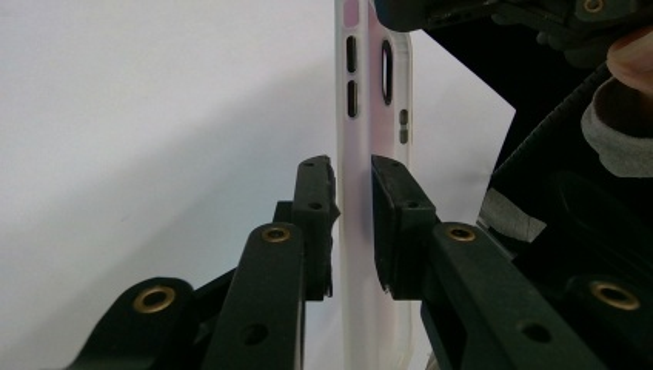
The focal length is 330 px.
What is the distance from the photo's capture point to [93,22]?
235mm

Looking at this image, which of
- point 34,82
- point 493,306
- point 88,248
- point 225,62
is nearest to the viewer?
point 493,306

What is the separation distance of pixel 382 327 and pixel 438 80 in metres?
0.378

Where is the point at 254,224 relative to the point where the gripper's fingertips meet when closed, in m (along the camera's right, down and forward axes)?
(-0.055, 0.019, 0.101)

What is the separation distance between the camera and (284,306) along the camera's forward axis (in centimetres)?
5.6

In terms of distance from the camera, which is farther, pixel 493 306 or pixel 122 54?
pixel 122 54

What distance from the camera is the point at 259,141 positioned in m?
0.248

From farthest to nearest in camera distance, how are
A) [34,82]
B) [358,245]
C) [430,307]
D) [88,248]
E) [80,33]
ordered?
[80,33]
[34,82]
[88,248]
[358,245]
[430,307]

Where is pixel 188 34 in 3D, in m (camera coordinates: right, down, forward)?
(-0.111, -0.122, 0.271)

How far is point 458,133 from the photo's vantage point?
14.99 inches

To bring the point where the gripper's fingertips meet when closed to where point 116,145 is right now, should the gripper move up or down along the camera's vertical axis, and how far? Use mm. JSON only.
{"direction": "up", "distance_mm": 30}

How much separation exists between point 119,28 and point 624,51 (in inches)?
11.83

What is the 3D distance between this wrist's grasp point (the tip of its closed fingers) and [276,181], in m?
0.133

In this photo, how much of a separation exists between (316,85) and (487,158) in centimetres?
21.7

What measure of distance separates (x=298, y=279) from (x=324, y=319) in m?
0.153

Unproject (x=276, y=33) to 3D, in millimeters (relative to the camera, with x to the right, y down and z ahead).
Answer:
(-47, -148, 324)

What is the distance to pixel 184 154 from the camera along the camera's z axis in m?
0.215

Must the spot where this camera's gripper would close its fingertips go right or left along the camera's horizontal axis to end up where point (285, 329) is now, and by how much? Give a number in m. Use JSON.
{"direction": "left", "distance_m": 0.017}

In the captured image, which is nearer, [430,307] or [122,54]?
[430,307]

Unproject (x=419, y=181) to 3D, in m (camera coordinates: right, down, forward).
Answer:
(0.087, -0.003, 0.307)

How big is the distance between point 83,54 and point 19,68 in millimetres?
36

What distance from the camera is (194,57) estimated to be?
0.858 ft

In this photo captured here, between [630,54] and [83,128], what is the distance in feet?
0.903

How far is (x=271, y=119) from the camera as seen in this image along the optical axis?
26.5 centimetres

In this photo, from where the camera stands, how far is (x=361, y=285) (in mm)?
110

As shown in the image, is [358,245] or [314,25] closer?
[358,245]

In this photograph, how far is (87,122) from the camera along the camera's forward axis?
0.197 meters
